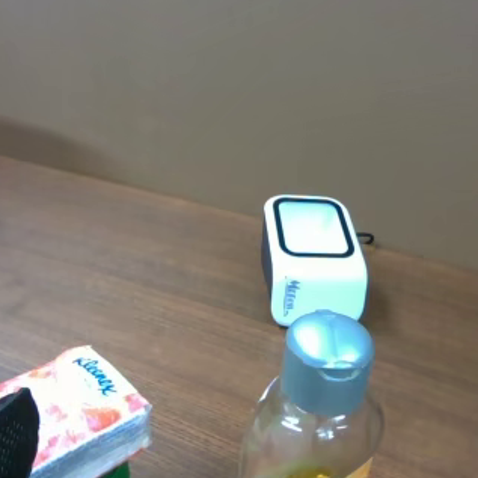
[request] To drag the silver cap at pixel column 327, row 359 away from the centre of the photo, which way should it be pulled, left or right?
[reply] Right
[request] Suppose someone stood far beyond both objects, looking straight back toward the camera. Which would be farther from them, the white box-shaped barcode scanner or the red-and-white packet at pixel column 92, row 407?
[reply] The red-and-white packet
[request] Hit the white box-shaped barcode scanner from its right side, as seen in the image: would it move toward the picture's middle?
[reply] Yes
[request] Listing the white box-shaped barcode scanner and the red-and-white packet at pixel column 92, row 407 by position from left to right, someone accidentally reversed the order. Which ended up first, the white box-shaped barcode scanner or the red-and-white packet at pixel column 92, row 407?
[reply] The white box-shaped barcode scanner
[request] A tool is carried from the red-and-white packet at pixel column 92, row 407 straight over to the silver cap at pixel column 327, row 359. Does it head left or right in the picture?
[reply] Right
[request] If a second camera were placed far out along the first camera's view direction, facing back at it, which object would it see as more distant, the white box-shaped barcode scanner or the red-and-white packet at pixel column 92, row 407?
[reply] The red-and-white packet
